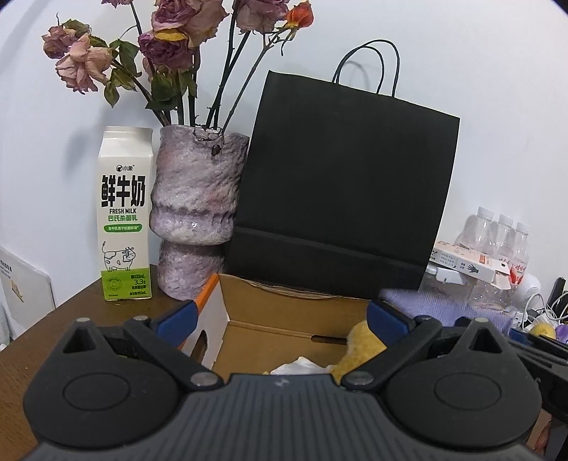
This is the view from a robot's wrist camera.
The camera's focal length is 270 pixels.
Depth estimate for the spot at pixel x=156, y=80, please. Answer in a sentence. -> The camera is 26.7 centimetres from the spot at pixel x=156, y=80.
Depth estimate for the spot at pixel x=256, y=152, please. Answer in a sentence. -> The camera is 29.5 centimetres from the spot at pixel x=256, y=152.
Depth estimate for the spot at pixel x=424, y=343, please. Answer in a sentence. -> The camera is 7.4 centimetres from the spot at pixel x=424, y=343.
